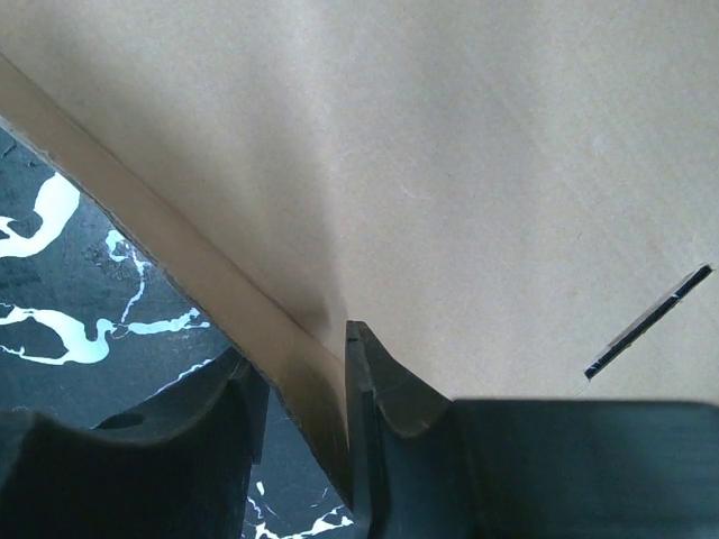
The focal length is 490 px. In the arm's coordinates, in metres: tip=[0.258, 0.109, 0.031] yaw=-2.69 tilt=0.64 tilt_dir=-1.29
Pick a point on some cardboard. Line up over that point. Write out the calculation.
Cardboard: pixel (462, 171)
Going straight down, the gripper lands at: (302, 314)
Gap right in the picture ≈ 0.053 m
Gap up in the picture ≈ 0.047 m
Picture right, in the arm's axes = (cos(yaw), sin(yaw)) = (cos(-2.69), sin(-2.69)) = (-0.900, -0.436)
Picture up, in the arm's axes = (-sin(yaw), cos(yaw)) = (0.436, -0.900)
Move = gap right × picture right + gap up × picture up = 0.053 × (-0.900, -0.436) + 0.047 × (0.436, -0.900) = (-0.027, -0.065) m
Target = tip + move = (0.258, 0.109) + (-0.027, -0.065) = (0.231, 0.044) m
Distance to move = √((-0.027)² + (-0.065)²) = 0.070 m
Lined up already (within 0.02 m)? 0.070 ≥ 0.02, so no
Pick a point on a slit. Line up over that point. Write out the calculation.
Slit: pixel (670, 300)
Going straight down, the gripper lands at: (302, 314)
Gap right in the picture ≈ 0.138 m
Gap up in the picture ≈ 0.000 m
Picture right, in the arm's axes = (cos(yaw), sin(yaw)) = (cos(-2.69), sin(-2.69)) = (-0.900, -0.436)
Picture up, in the arm's axes = (-sin(yaw), cos(yaw)) = (0.436, -0.900)
Move = gap right × picture right + gap up × picture up = 0.138 × (-0.900, -0.436) + 0.000 × (0.436, -0.900) = (-0.124, -0.060) m
Target = tip + move = (0.258, 0.109) + (-0.124, -0.060) = (0.134, 0.049) m
Distance to move = √((-0.124)² + (-0.060)²) = 0.138 m
Lined up already (within 0.02 m)? 0.138 ≥ 0.02, so no
